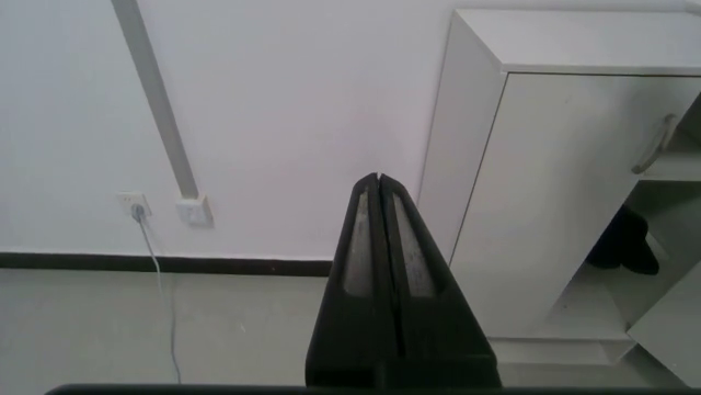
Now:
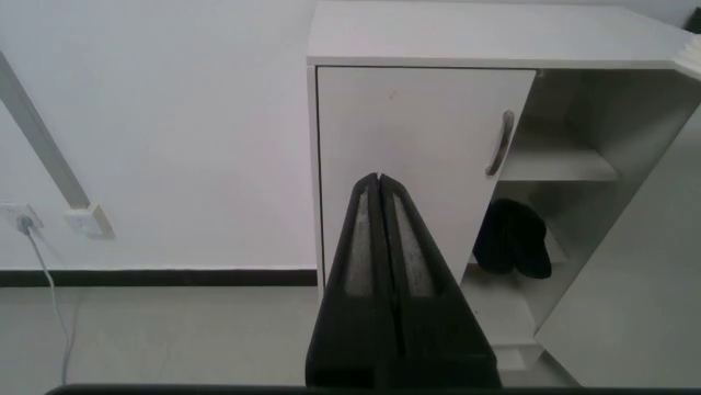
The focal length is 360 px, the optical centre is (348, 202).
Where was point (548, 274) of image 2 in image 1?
[655, 271]
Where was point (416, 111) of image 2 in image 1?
[585, 114]
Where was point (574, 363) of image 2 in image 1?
[674, 359]
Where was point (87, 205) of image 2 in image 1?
[196, 196]
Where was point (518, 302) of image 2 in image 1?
[604, 298]
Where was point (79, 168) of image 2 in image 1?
[198, 161]
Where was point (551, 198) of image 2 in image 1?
[648, 197]
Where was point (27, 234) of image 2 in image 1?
[139, 221]
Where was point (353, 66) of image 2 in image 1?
[542, 74]
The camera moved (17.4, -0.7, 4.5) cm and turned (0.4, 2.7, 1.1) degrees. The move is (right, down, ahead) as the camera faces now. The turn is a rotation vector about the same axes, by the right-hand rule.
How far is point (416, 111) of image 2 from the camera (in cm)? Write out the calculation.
Same point in image 1: (585, 114)
Lens distortion: small
Without the rotation = (585, 114) rotated by (-0.4, -2.7, -1.1) degrees = (559, 115)
Disparity in x = 559 - 416 = 143 px
Pixels from centre = 559 - 348 = 211 px
Depth = (focal length · move right - pixels from centre · move ahead) / disparity = (360 · 17.4 - 211 · 4.5) / 143 = (6264 - 949.5) / 143 = 5314.5 / 143 = 37.2 cm
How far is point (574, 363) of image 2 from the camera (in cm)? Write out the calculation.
Same point in image 1: (674, 359)
Lens distortion: small
Without the rotation = (674, 359) rotated by (-0.4, -2.7, -1.1) degrees = (648, 350)
Disparity in x = 648 - 574 = 74 px
Pixels from centre = 648 - 348 = 300 px
Depth = (focal length · move right - pixels from centre · move ahead) / disparity = (360 · 17.4 - 300 · 4.5) / 74 = (6264 - 1350) / 74 = 4914 / 74 = 66.4 cm
